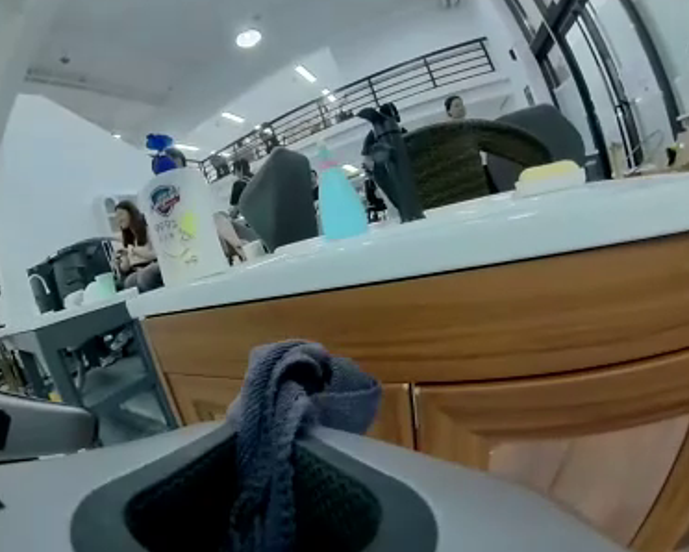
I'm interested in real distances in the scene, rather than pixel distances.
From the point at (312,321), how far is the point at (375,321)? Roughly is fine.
About 2in.
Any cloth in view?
Yep.
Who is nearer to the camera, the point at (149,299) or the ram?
I don't see the ram anywhere in the frame.
